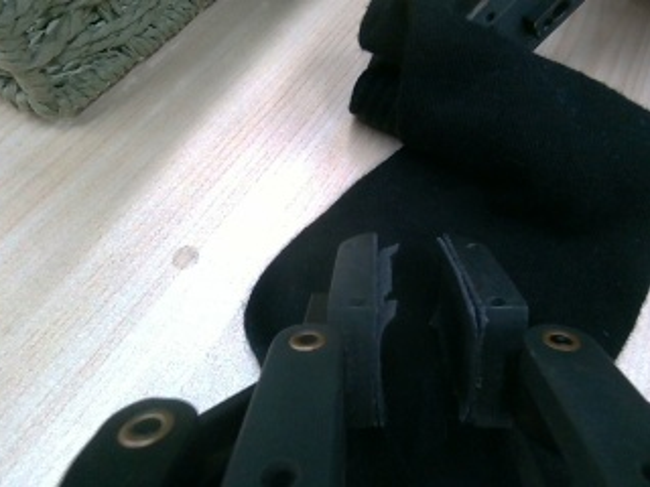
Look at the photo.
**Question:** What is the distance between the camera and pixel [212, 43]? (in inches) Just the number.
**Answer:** 5.8

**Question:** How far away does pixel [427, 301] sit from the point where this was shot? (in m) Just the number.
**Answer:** 0.095

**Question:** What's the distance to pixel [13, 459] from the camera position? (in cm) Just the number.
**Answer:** 9.2

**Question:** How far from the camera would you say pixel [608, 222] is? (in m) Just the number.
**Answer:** 0.104

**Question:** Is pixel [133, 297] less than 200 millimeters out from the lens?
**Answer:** Yes

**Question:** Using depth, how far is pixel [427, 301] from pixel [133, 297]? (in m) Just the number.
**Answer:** 0.069

